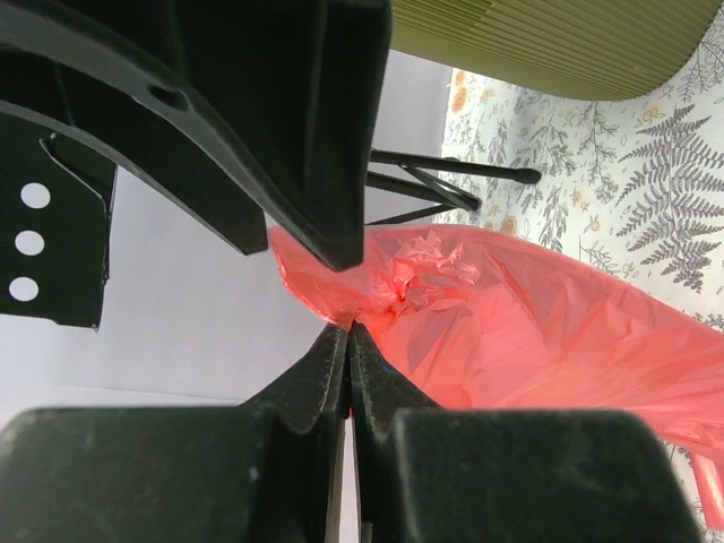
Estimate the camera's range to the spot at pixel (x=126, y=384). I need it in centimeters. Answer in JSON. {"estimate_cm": 58.1}
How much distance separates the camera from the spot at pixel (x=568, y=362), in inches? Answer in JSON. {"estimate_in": 8.6}
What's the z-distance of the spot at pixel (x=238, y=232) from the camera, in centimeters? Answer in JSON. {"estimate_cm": 17.7}
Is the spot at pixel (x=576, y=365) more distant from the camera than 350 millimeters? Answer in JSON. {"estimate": false}
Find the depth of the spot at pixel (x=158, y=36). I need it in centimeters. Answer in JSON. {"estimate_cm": 8.3}
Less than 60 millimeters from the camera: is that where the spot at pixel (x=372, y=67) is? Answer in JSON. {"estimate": false}
